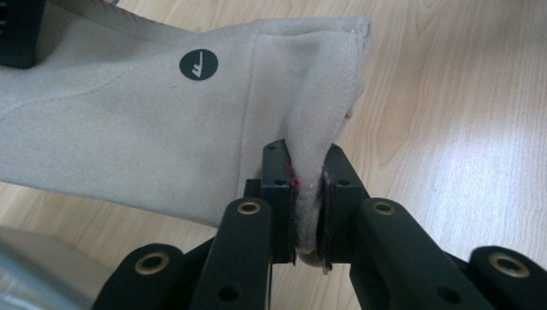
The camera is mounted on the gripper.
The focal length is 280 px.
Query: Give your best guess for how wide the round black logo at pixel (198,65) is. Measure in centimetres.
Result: 2
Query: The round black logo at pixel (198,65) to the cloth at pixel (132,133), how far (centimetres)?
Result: 5
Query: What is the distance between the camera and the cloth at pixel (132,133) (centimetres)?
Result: 13
